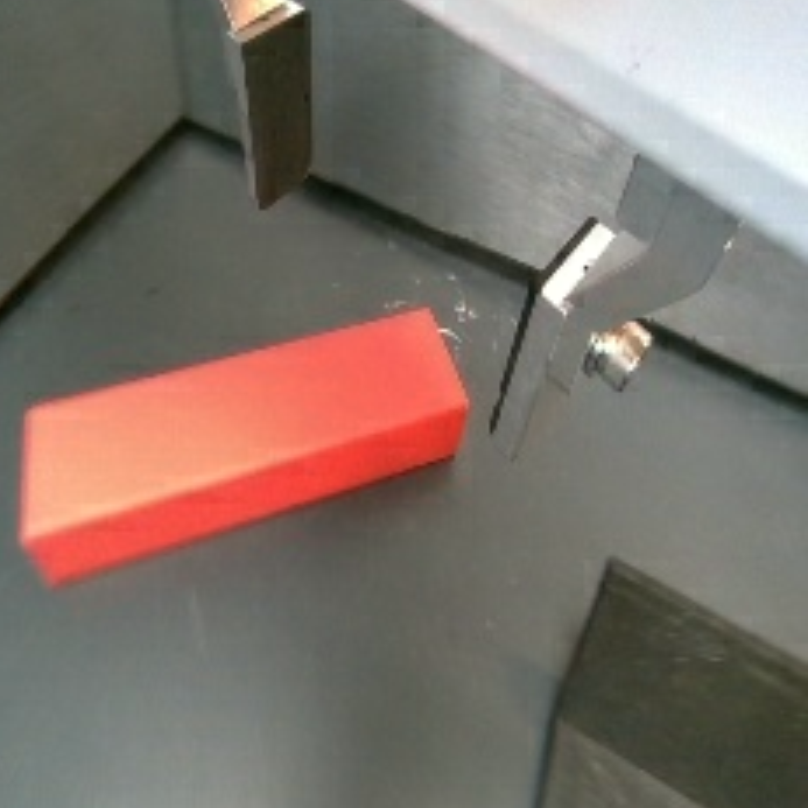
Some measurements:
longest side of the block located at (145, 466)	15.0 centimeters
